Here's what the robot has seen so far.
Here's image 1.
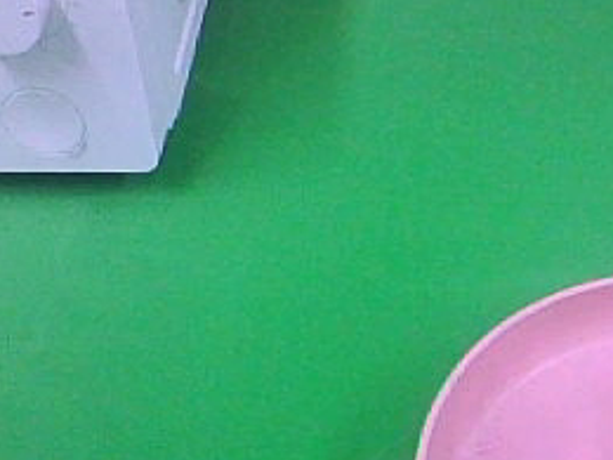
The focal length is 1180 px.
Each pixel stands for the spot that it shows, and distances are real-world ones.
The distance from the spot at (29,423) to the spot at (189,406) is 0.060 meters.
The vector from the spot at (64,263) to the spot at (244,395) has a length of 0.109 meters.
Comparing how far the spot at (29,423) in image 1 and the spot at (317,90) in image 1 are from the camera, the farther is the spot at (317,90) in image 1.
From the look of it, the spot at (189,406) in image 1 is 0.446 meters from the camera.
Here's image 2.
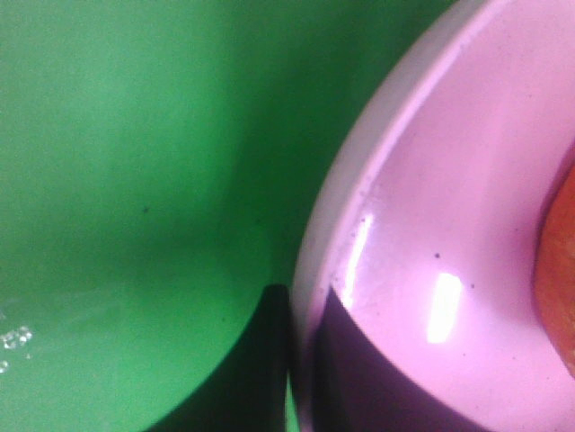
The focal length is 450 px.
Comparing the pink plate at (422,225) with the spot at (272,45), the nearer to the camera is the spot at (272,45).
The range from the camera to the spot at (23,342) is 0.119 meters.
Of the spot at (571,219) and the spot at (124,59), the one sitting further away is the spot at (571,219).
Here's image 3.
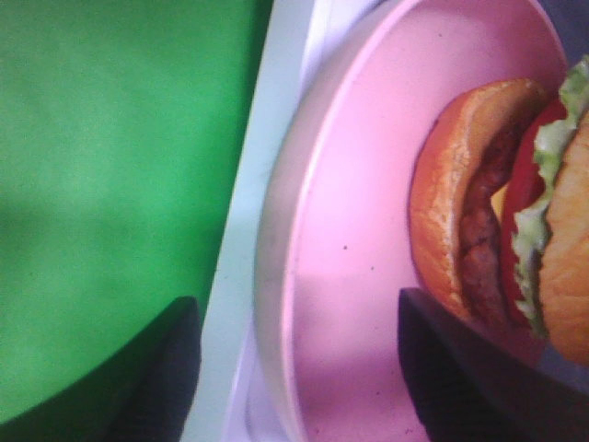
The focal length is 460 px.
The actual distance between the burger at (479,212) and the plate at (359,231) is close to 0.048 meters.
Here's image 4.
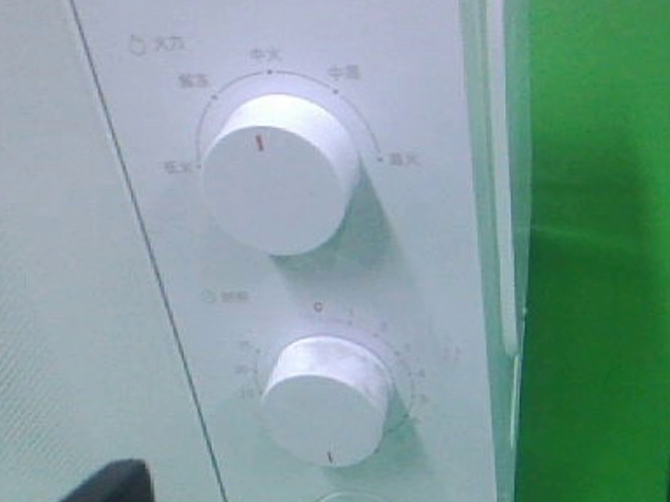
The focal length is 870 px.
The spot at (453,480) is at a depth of 0.266 meters.
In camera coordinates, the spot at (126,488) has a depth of 0.118 meters.
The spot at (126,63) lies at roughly 0.222 meters from the camera.
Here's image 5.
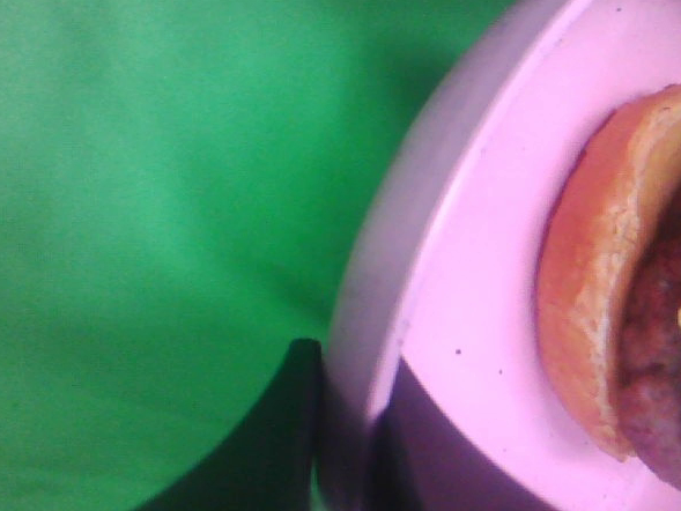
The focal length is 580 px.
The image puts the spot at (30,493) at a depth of 0.189 meters.
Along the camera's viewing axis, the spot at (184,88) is 0.177 meters out.
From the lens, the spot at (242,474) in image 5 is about 0.071 meters away.
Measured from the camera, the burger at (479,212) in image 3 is 0.183 meters away.
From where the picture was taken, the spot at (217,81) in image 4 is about 0.219 meters away.
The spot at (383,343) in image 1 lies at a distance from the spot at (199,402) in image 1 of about 0.076 meters.
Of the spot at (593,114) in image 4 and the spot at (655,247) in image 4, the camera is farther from the spot at (593,114) in image 4.
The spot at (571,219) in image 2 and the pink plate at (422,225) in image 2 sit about 0.046 meters from each other.
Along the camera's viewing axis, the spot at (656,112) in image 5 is 0.142 meters out.
